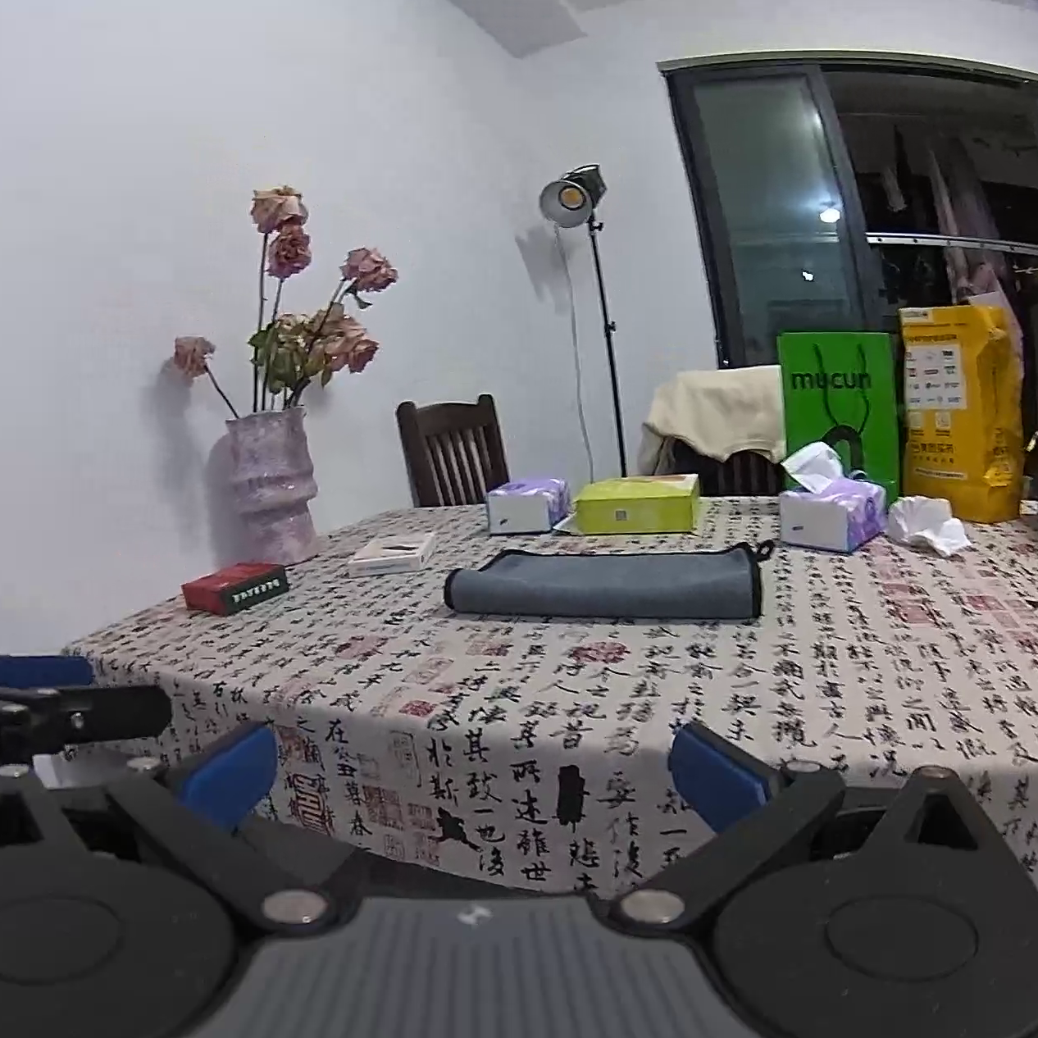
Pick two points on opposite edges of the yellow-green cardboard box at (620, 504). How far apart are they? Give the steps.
Real size ≈ 17.3 cm
Opposite edges: (574, 506), (697, 503)
Apparent size = √((697 - 574)² + (506 - 503)²) = 123 px
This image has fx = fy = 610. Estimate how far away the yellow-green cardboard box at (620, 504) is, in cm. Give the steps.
Distance = focal length × real size / apparent size = 610 × 17.3 / 123 = 85.8 cm
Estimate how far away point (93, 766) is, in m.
0.664
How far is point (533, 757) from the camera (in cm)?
35.9
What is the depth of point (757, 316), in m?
2.071
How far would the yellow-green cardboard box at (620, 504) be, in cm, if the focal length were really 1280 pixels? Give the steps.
Distance = focal length × real size / apparent size = 1280 × 17.3 / 123 = 180.0 cm
